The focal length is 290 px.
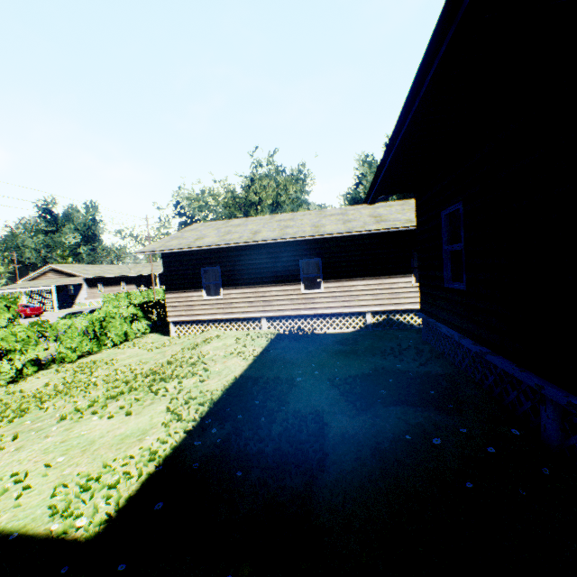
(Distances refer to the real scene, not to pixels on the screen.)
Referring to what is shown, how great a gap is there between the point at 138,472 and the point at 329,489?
88.4 inches

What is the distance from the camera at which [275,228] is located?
14.6 m

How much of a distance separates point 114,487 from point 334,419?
112 inches

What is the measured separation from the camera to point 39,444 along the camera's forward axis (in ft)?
14.0

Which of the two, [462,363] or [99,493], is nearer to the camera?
[99,493]

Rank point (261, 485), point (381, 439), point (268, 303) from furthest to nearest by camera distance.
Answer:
point (268, 303) → point (381, 439) → point (261, 485)

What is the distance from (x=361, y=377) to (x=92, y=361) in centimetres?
1102

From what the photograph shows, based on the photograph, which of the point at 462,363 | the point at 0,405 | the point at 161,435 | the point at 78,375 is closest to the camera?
the point at 161,435

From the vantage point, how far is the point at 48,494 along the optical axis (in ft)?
10.5

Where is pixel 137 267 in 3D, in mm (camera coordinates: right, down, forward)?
(-29133, -4087, 55656)

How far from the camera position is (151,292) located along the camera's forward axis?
140 feet

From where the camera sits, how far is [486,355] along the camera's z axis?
442 centimetres

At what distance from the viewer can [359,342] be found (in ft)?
28.1

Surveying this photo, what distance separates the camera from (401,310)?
43.2ft

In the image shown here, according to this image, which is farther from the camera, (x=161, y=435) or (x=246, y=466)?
(x=161, y=435)

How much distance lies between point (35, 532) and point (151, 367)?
19.1 ft

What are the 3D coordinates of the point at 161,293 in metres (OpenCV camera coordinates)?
(-19.46, 0.76, 44.31)

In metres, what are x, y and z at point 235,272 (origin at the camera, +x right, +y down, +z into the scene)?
(-2.60, -0.78, 14.24)

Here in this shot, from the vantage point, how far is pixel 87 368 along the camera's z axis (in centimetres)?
1038

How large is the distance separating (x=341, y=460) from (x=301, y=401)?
1.64 metres

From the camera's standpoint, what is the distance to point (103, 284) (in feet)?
150

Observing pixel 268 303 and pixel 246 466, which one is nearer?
pixel 246 466

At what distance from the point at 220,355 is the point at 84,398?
130 inches
